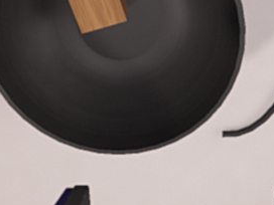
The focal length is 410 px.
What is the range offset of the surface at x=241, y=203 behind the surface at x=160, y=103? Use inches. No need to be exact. 3
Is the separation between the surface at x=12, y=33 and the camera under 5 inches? No
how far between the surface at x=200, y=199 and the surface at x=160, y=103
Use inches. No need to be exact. 4
